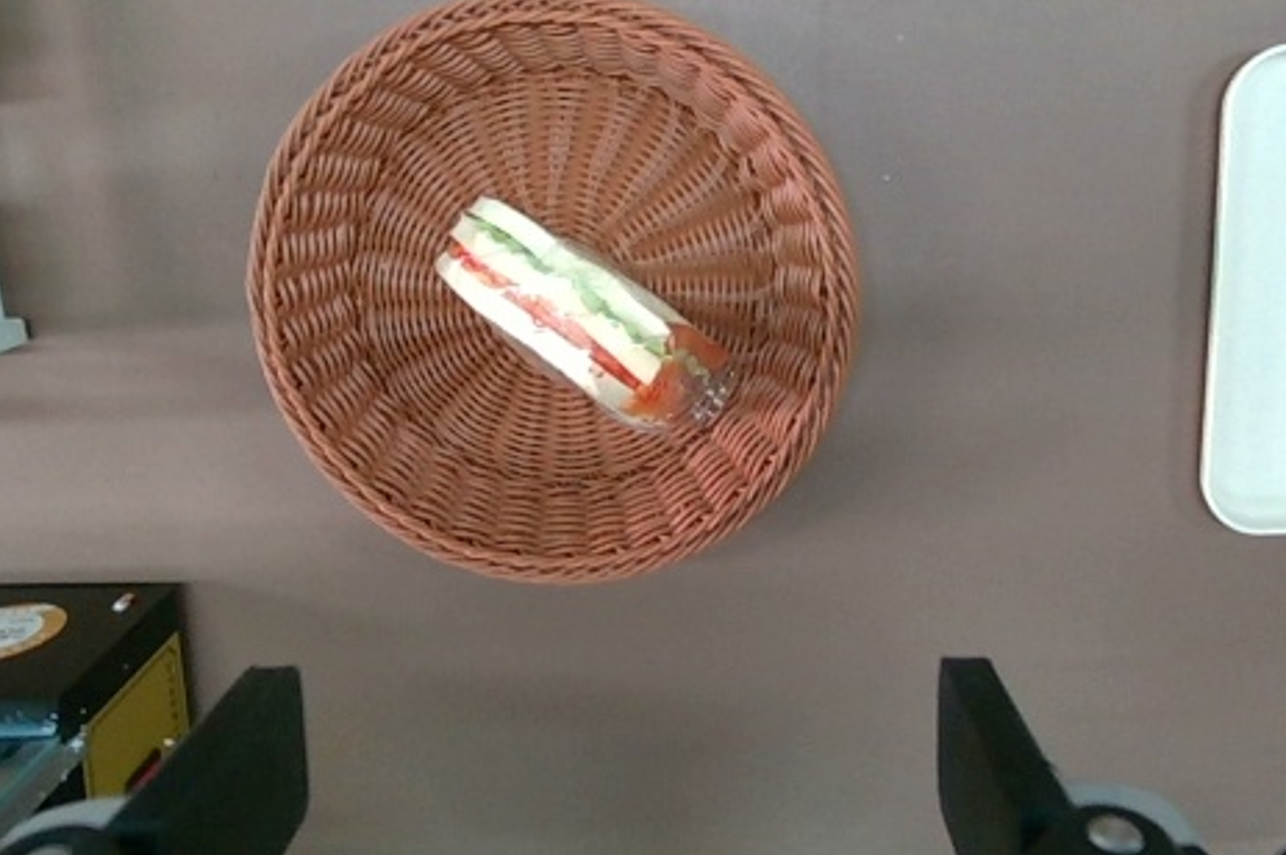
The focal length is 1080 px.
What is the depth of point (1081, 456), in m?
0.59
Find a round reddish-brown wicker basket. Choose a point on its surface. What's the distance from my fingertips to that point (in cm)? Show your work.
Where the fingertips would meet: at (614, 627), depth: about 16.3 cm
Round reddish-brown wicker basket: at (354, 392), depth: about 55.9 cm
Forward = object depth - fingertip depth = 55.9 - 16.3 = 39.6 cm
Right of the fingertips: about -16.5 cm
Down from the fingertips: about 0.5 cm
Total distance = sqrt(forward^2 + right^2 + down^2) = sqrt(39.6^2 + (-16.5)^2 + 0.5^2) = 42.9 cm
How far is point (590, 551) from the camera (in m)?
0.55
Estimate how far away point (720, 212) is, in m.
0.56
